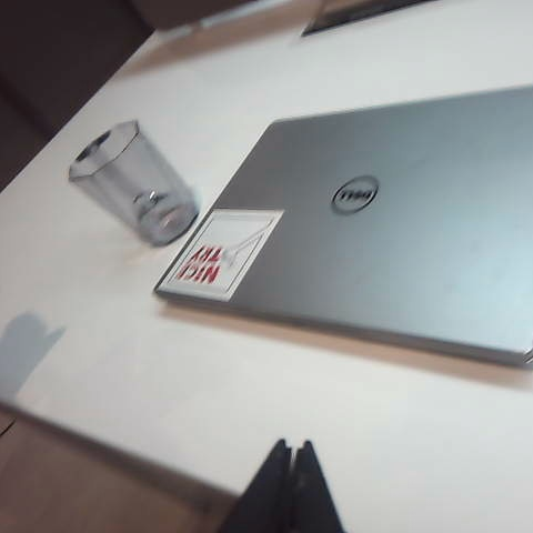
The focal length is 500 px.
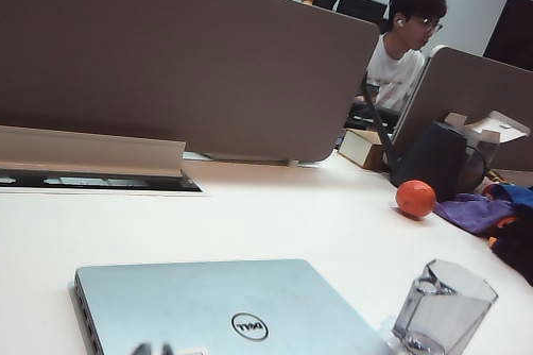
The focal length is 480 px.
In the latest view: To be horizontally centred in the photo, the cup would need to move left.
